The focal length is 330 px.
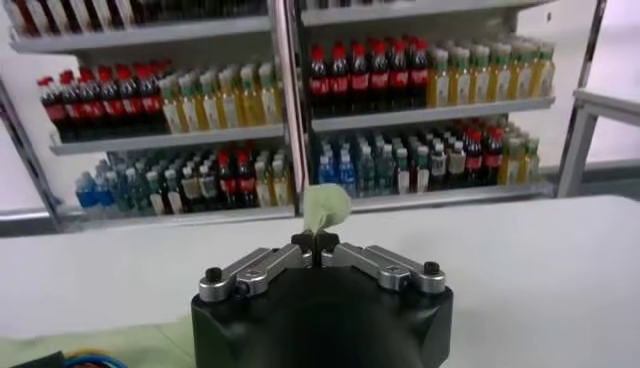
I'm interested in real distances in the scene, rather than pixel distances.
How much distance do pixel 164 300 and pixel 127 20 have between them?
1151mm

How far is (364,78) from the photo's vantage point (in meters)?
1.179

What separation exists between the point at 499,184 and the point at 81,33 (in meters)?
1.638

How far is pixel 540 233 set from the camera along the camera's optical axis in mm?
385

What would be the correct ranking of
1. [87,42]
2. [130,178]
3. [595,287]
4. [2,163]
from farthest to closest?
[2,163], [130,178], [87,42], [595,287]

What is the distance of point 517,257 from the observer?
352 mm

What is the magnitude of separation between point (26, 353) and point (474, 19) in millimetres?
1676

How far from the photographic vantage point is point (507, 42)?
1237mm

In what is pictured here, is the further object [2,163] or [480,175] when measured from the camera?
[2,163]

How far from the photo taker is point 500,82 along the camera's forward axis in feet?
3.862

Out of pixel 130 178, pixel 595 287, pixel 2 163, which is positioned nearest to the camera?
pixel 595 287

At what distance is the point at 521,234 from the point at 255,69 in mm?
1093

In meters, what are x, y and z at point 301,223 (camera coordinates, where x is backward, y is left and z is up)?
(-0.446, 0.030, -0.048)

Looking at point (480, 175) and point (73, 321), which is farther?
point (480, 175)

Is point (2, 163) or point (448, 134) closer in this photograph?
point (448, 134)

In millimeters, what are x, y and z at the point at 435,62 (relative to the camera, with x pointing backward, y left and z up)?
(-1164, -394, 442)

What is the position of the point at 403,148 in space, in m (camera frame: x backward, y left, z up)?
(-1.286, -0.309, 0.153)

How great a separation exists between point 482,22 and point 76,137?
5.609 feet

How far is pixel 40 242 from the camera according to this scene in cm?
46.0

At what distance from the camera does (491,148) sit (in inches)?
49.54

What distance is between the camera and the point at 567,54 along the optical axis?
3.969ft

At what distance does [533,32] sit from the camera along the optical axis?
1.333m

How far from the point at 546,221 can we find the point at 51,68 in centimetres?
188.6
